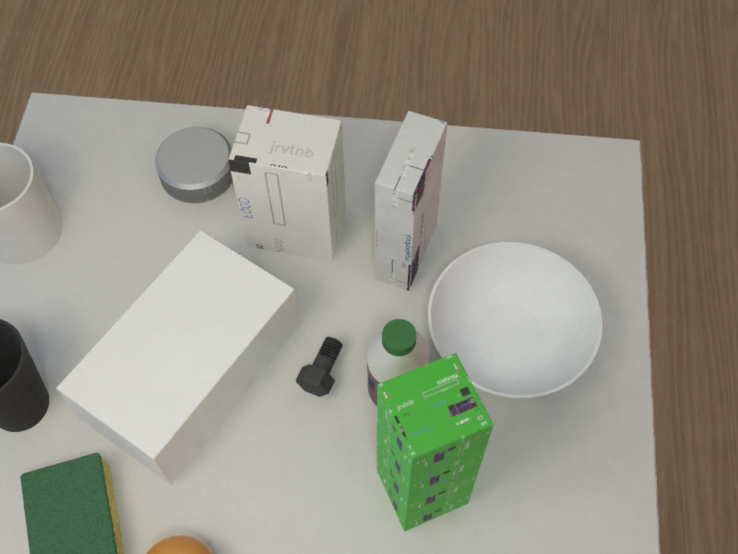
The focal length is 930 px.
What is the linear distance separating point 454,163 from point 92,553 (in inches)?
21.87

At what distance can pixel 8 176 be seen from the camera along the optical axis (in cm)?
99.0

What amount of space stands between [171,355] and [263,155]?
0.664 feet

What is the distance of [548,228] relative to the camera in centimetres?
100.8

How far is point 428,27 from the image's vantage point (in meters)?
2.161

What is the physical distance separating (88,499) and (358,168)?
456 millimetres

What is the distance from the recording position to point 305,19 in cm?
217.5

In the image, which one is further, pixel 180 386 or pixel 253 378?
pixel 253 378

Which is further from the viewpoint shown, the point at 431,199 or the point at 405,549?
the point at 431,199

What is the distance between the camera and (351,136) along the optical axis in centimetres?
107.0

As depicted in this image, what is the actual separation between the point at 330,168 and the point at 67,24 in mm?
1544

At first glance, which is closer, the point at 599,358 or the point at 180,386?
the point at 180,386

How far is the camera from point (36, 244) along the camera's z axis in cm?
97.3

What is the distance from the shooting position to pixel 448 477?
2.467 ft

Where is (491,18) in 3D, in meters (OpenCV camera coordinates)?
(0.286, -0.606, 2.174)

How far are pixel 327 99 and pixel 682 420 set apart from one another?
1001 mm

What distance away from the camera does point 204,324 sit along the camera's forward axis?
86.5cm

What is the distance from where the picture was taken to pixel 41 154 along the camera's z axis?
1.060 m

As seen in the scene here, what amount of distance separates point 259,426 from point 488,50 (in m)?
1.444

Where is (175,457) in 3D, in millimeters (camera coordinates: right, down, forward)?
(-176, 164, 845)

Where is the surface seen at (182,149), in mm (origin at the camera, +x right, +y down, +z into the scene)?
(-205, -140, 1019)
